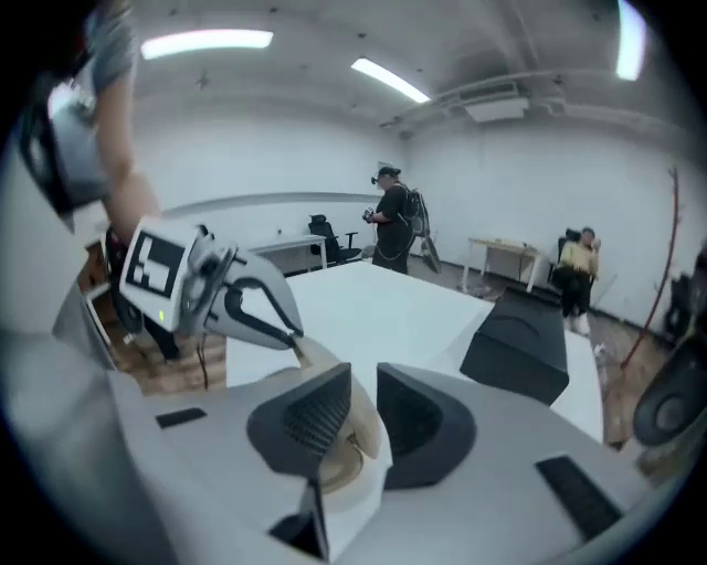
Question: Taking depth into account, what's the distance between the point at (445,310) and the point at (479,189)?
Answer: Around 3.23 m

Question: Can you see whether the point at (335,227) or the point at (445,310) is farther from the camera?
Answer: The point at (335,227)

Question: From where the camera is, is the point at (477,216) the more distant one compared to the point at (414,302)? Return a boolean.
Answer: True

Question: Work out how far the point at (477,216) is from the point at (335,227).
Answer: Around 2.66 m

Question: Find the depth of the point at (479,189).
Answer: Around 2.36 m

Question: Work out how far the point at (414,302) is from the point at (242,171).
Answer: Around 2.90 m

